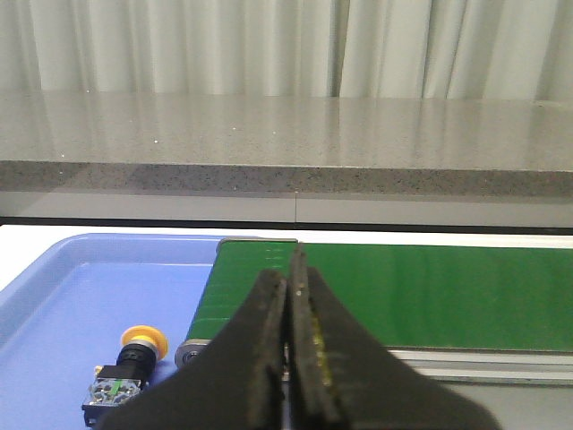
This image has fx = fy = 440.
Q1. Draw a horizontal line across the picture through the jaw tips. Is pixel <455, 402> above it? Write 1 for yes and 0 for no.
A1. 0.

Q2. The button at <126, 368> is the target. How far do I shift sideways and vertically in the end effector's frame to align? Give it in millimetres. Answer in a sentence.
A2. The gripper should go 117 millimetres to the left and 165 millimetres down.

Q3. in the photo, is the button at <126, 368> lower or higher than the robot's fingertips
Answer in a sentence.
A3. In the photo, the button at <126, 368> appears lower than the robot's fingertips.

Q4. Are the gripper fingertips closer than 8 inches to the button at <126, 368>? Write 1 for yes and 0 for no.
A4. 0

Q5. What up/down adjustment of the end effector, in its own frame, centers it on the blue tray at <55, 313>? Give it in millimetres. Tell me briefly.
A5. Move the gripper 182 millimetres down.

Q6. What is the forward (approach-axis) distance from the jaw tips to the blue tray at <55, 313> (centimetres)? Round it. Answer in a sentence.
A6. To be level with the blue tray at <55, 313>, the gripper must still advance 27 centimetres.

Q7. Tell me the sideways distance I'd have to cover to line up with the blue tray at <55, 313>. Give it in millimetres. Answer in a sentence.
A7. Compared with the fingertips, the blue tray at <55, 313> sits off to the side by 218 millimetres to the left.

